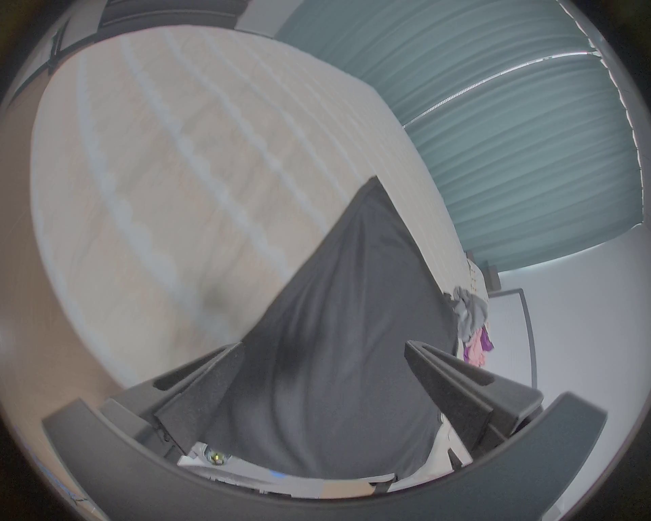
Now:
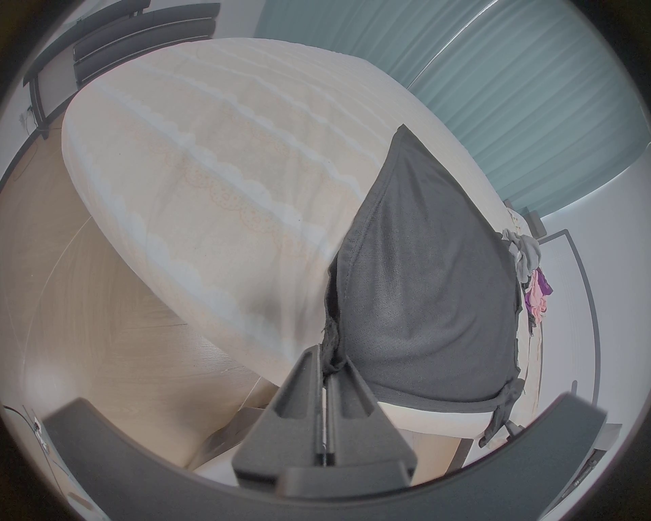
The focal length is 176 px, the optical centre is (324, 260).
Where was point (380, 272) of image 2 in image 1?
[282, 363]
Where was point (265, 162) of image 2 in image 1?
[181, 227]
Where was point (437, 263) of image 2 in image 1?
[359, 344]
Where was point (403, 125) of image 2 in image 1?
[375, 177]
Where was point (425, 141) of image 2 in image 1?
[397, 194]
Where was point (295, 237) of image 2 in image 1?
[193, 326]
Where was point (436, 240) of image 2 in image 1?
[366, 318]
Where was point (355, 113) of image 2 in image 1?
[323, 155]
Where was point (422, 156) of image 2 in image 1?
[385, 215]
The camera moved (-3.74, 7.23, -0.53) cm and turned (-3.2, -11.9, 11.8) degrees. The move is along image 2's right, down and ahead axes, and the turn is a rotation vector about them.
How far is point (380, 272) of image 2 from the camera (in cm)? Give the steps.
Same point in image 1: (282, 363)
Lens distortion: too large to triangulate
Estimated depth ≈ 14.8 cm
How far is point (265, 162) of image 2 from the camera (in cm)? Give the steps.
Same point in image 1: (181, 227)
Lens distortion: too large to triangulate
Estimated depth ≈ 13.6 cm
